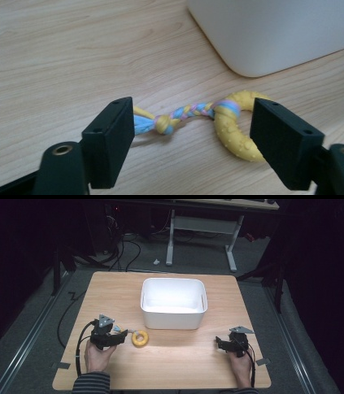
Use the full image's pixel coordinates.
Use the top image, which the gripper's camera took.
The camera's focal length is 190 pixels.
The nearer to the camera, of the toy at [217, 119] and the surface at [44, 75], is the toy at [217, 119].
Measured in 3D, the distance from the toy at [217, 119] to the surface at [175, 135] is 44 mm.
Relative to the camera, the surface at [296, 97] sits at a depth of 216 mm.
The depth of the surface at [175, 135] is 189 mm.
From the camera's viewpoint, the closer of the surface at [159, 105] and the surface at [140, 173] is the surface at [140, 173].
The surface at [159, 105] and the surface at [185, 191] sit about 86 mm from each other.
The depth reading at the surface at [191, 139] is 188 mm.
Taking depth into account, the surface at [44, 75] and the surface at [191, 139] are 180 mm apart.
